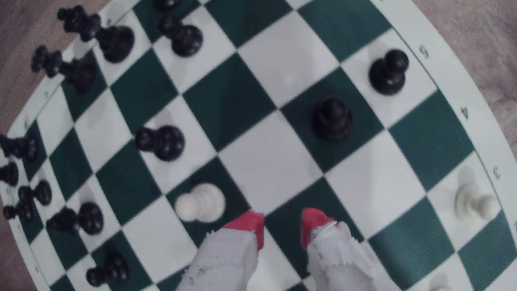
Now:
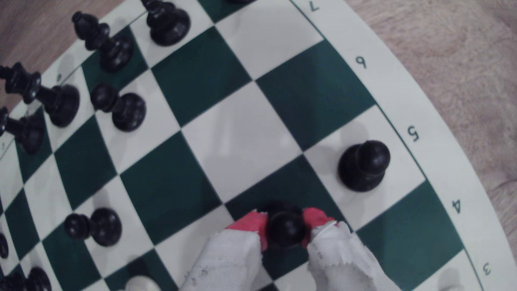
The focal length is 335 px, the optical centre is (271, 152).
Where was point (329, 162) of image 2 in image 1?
[359, 72]
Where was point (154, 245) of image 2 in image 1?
[215, 149]
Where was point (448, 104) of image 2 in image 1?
[449, 31]
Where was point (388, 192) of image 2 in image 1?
[407, 95]
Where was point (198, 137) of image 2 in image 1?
[252, 56]
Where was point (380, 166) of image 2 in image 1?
[400, 67]
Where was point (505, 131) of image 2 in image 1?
[498, 57]
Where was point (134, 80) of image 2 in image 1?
[189, 16]
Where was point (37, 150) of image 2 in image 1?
[89, 88]
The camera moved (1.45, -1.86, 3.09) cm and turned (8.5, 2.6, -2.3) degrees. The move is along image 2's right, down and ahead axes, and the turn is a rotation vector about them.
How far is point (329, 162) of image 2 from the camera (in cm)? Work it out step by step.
Match in image 1: (359, 72)
Lens distortion: too large to triangulate
Depth by eye ≈ 12.9 cm
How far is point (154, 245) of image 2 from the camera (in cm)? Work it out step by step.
Match in image 1: (215, 149)
Lens distortion: too large to triangulate
Depth by eye ≈ 13.1 cm
